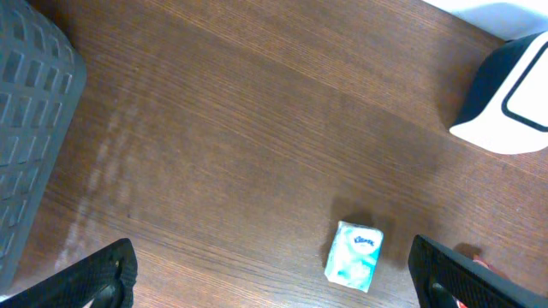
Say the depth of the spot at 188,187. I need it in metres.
about 0.345 meters
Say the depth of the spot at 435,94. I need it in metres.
about 0.363 meters
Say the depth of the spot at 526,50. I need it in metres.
about 0.278 meters
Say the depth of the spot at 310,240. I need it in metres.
about 0.359 meters
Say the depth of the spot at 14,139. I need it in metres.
about 0.238 meters
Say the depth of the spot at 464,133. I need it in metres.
about 0.351 meters
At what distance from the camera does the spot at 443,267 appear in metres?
about 0.077 meters
